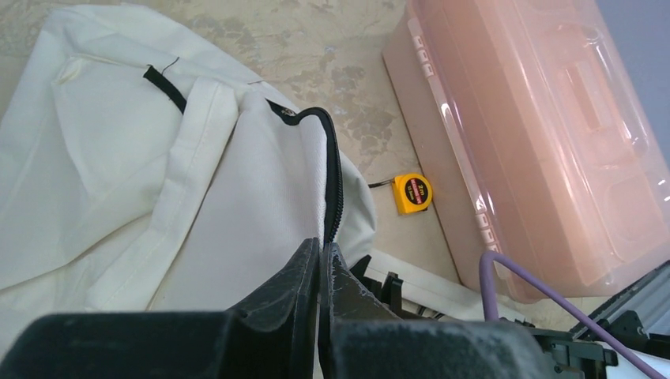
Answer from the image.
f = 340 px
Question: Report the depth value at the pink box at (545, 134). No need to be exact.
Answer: 35 cm

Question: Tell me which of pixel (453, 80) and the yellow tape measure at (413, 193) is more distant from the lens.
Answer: the yellow tape measure at (413, 193)

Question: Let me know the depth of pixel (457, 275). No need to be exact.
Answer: 51 cm

